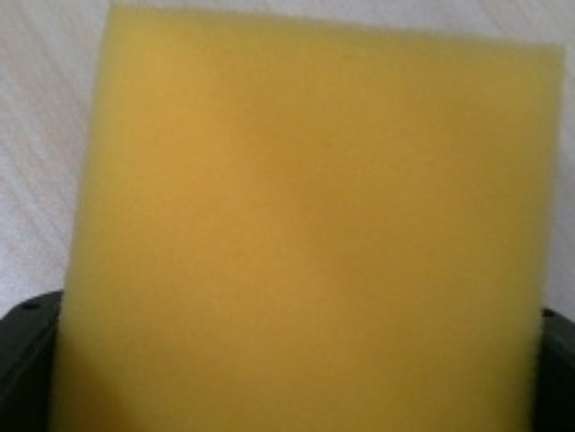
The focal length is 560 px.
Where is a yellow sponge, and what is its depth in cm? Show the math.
Location: (300, 320)
Edge pixels: (66, 293), (535, 336)
Size in the image = √((535 − 66)² + (336 − 293)²) = 471 px
Actual size ≈ 6.7 cm
Distance from the camera = focal length × actual size / size in the image = 560 × 6.7 / 471 = 8.0 cm
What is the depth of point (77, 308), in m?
0.08
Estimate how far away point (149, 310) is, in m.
0.08
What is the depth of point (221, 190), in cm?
7.7
